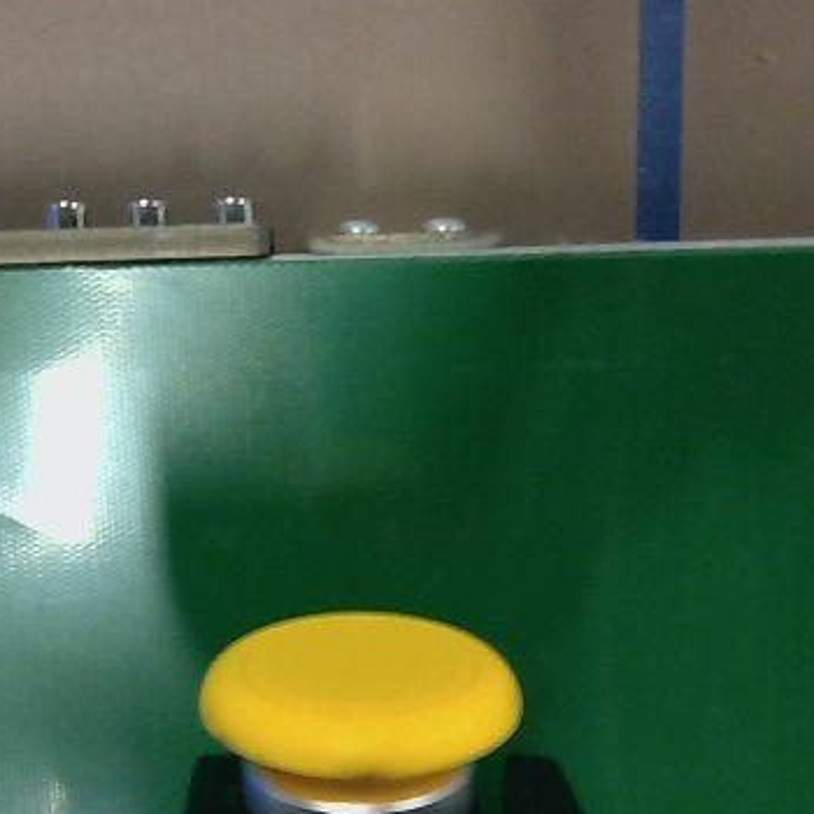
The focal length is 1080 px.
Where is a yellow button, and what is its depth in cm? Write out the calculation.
Pixel: (352, 696)
Edges: (201, 703), (519, 703)
Size in the image = 519 - 201 = 318 px
Physical size ≈ 4.0 cm
Depth = focal length × physical size / size in the image = 1080 × 4.0 / 318 = 13.6 cm
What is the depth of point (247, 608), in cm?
19.1
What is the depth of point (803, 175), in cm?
24.3
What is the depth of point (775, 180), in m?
0.243
